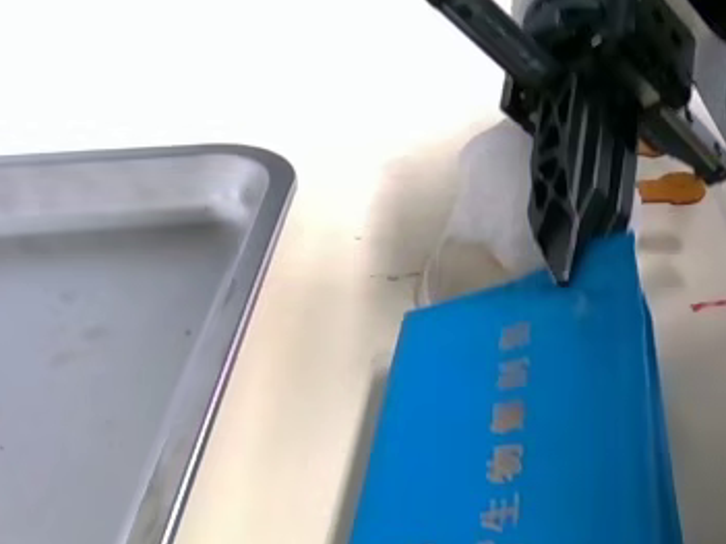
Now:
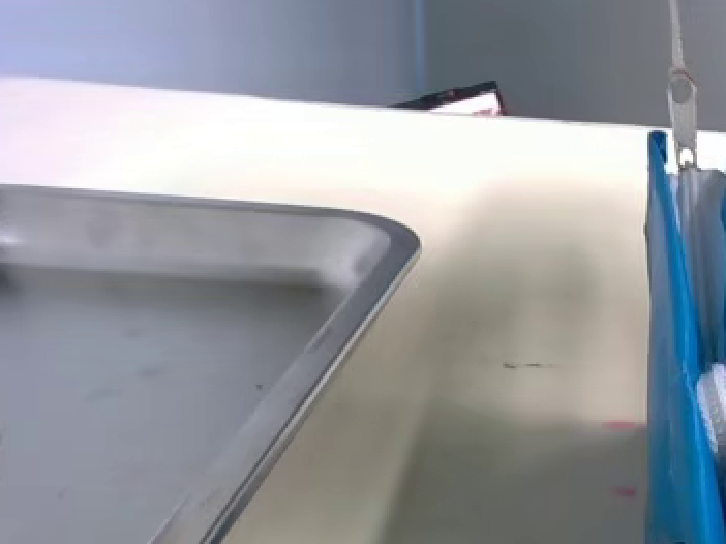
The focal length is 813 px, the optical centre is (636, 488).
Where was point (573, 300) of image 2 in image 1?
[442, 199]
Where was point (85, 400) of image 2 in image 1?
[48, 365]
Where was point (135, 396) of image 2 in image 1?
[87, 355]
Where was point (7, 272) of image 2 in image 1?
out of view
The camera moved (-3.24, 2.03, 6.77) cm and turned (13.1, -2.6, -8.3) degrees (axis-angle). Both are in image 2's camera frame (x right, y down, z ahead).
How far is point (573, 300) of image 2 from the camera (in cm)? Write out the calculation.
In image 1: (442, 199)
Lens distortion: small
Without the rotation = (442, 199) rotated by (-13.1, 2.6, 8.3) degrees = (518, 376)
Disparity in y = 376 - 300 = 76 px
Pixels from centre = 376 - 488 = -112 px
Depth = (focal length * move down - pixels from centre * move ahead) / disparity = (813 * 2.03 - (-112) * 6.77) / 76 = (1650.39 - (-758.24)) / 76 = 2408.63 / 76 = 31.7 cm
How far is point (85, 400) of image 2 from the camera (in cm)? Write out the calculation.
In image 1: (48, 365)
Lens distortion: too large to triangulate
Depth by eye ≈ 24.0 cm
